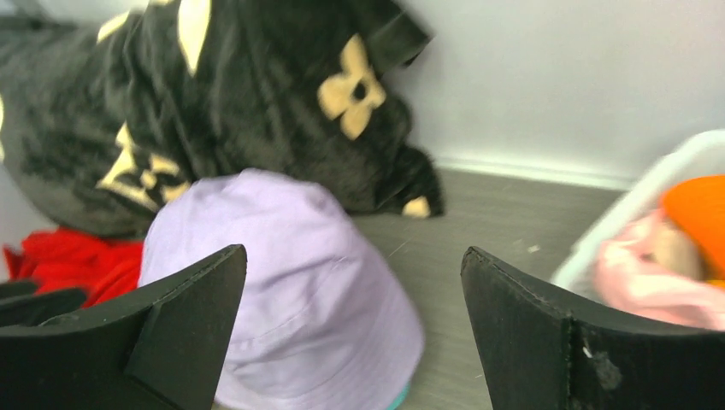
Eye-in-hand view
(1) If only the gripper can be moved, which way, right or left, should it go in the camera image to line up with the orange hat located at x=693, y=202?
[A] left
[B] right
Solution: B
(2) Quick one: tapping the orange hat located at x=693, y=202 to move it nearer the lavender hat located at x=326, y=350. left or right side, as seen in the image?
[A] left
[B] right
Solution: B
